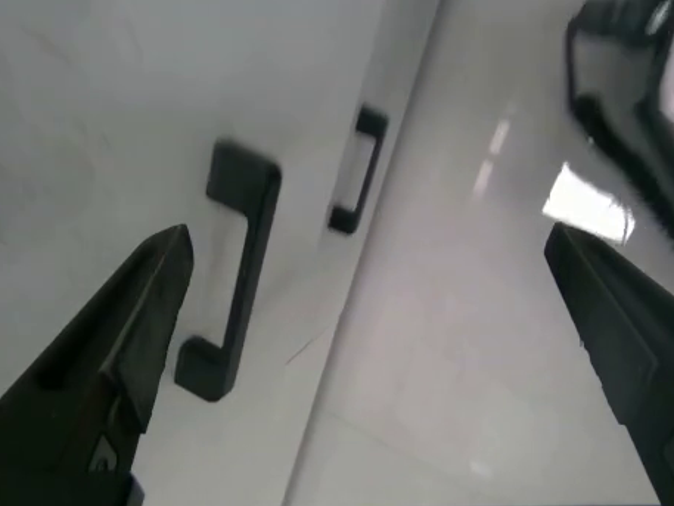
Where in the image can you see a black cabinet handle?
(248, 273)

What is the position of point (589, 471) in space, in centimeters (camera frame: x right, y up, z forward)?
(31.2, -27.1, 58.4)

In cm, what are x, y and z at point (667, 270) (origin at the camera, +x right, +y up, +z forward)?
(35.1, -1.9, 50.7)

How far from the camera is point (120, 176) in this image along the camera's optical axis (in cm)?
17.6

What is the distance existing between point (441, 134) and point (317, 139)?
0.977 ft

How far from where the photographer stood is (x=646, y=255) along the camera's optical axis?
51.0cm

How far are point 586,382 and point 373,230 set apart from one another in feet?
1.034

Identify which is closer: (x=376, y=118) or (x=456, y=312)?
(x=376, y=118)

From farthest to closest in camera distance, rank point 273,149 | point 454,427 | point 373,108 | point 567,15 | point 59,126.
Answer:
point 454,427, point 567,15, point 373,108, point 273,149, point 59,126

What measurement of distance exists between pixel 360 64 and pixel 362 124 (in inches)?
2.02

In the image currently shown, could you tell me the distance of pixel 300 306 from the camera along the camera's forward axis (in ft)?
1.341

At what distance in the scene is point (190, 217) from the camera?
22.2cm

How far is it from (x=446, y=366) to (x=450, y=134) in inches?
11.60

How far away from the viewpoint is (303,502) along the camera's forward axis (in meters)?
0.780

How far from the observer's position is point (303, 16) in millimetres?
240

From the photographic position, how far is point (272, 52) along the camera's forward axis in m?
0.229

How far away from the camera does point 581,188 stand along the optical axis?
52.0 cm

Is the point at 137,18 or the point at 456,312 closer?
the point at 137,18
